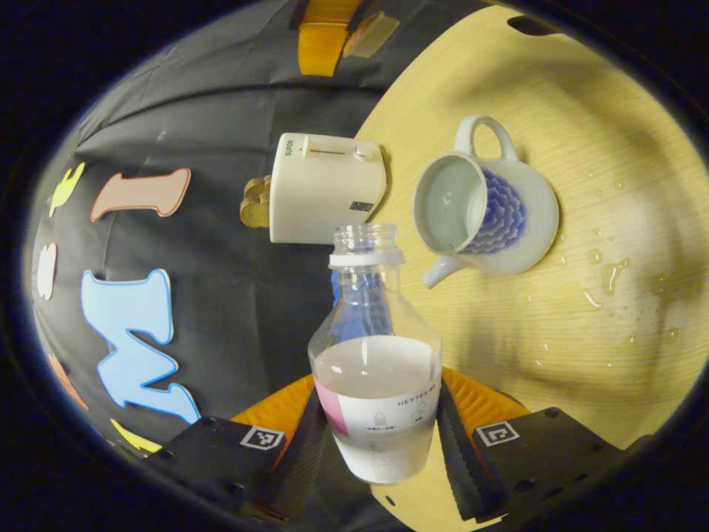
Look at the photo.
The photo places the surface at (x=572, y=321) at a depth of 0.09 m.
Between the surface at (x=331, y=375) and the surface at (x=226, y=314), the greater distance from the camera belongs to the surface at (x=226, y=314).
Along the camera's viewing axis, the surface at (x=436, y=378) is 0.09 m out.
Along the camera's viewing axis, the surface at (x=240, y=360) is 0.39 m out.
The surface at (x=223, y=343) has a depth from the camera of 0.39 m.
Looking through the camera, the surface at (x=272, y=293) is about 0.44 m away.
